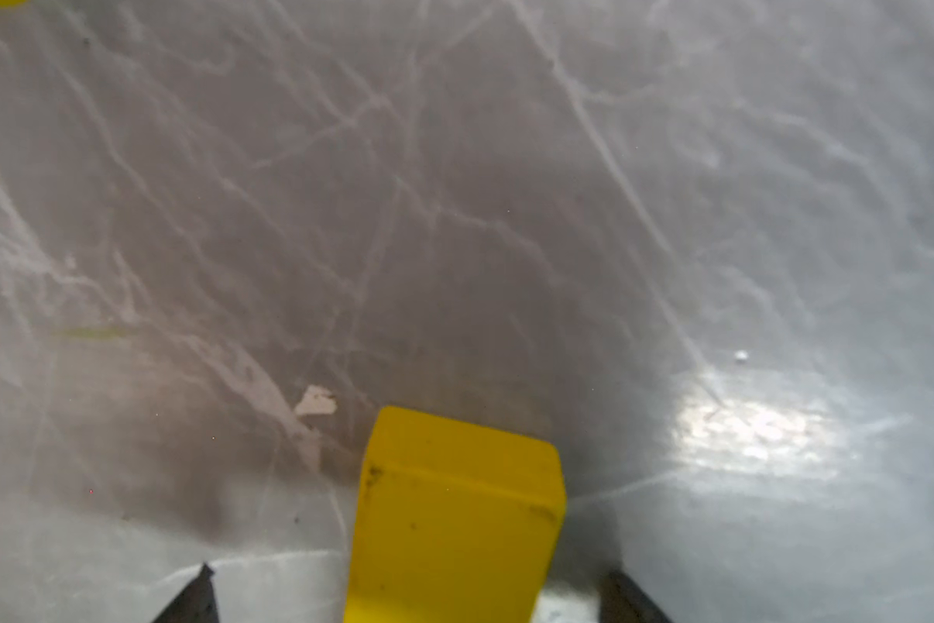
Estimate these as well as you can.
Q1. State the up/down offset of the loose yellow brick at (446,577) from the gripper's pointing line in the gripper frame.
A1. 0.016 m up in the wrist view.

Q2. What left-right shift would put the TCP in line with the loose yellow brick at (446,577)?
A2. Probably 0.005 m right.

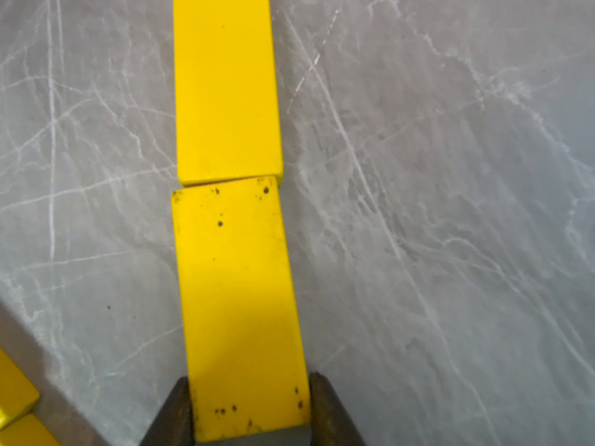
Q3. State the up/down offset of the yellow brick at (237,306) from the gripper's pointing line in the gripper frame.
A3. 0.024 m up in the wrist view.

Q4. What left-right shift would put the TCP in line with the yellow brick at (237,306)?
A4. Probably 0.005 m left.

